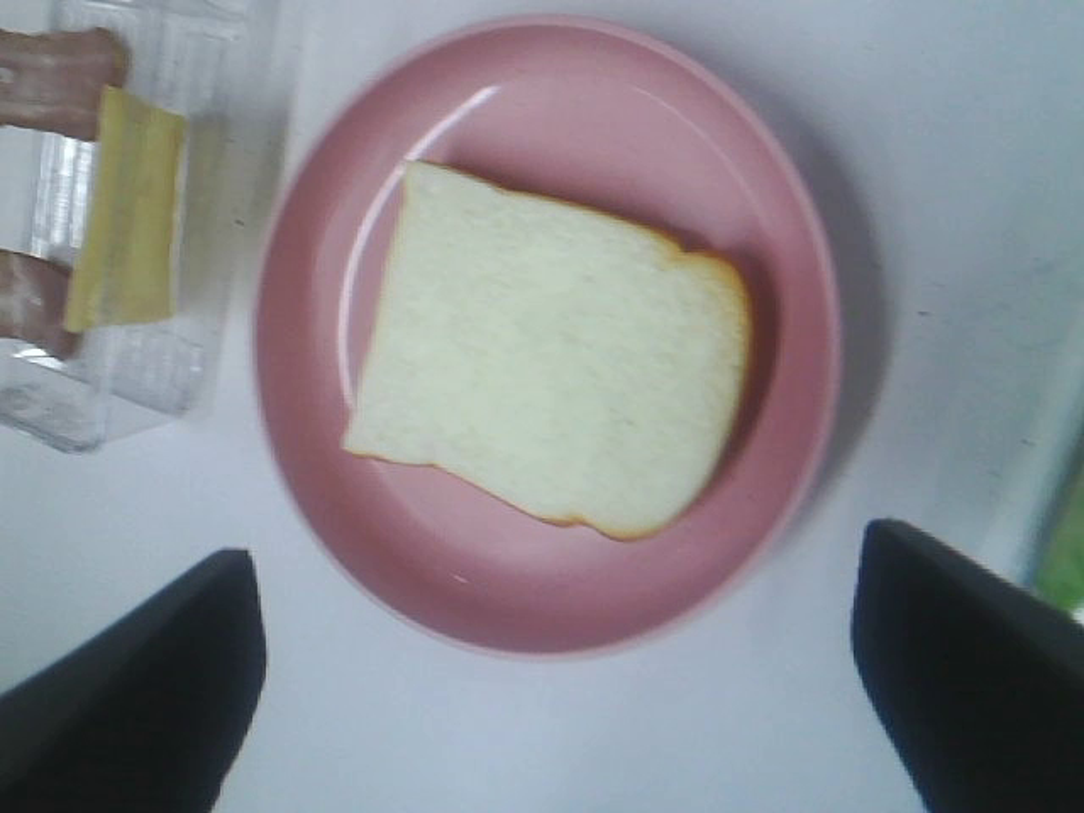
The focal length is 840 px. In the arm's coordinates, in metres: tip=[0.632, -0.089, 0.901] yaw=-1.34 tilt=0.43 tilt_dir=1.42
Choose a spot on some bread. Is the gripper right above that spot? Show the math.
Bread: pixel (559, 356)
Where the gripper would land: (719, 389)
Offset right in the image ~ -0.051 m
Offset up in the image ~ 0.006 m
Image right, in the arm's axes = (cos(yaw), sin(yaw)) = (cos(-1.34), sin(-1.34)) = (0.229, -0.973)
Image up, in the arm's axes = (-sin(yaw), cos(yaw)) = (0.973, 0.229)
Move = offset right * image right + offset up * image up = -0.051 * (0.229, -0.973) + 0.006 * (0.973, 0.229) = (-0.006, 0.051) m
Target = tip + move = (0.632, -0.089) + (-0.006, 0.051) = (0.626, -0.038) m
Distance to move = sqrt((-0.006)**2 + 0.051**2) = 0.051 m
Lined up (within 0.02 m)? 0.051 >= 0.02, so no
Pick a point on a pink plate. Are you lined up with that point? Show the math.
Pink plate: pixel (573, 109)
Where the gripper would land: (719, 389)
Offset right in the image ~ -0.057 m
Offset up in the image ~ 0.083 m
Image right, in the arm's axes = (cos(yaw), sin(yaw)) = (cos(-1.34), sin(-1.34)) = (0.229, -0.973)
Image up, in the arm's axes = (-sin(yaw), cos(yaw)) = (0.973, 0.229)
Move = offset right * image right + offset up * image up = -0.057 * (0.229, -0.973) + 0.083 * (0.973, 0.229) = (0.068, 0.074) m
Target = tip + move = (0.632, -0.089) + (0.068, 0.074) = (0.700, -0.015) m
Distance to move = sqrt(0.068**2 + 0.074**2) = 0.100 m
Lined up (within 0.02 m)? 0.100 >= 0.02, so no
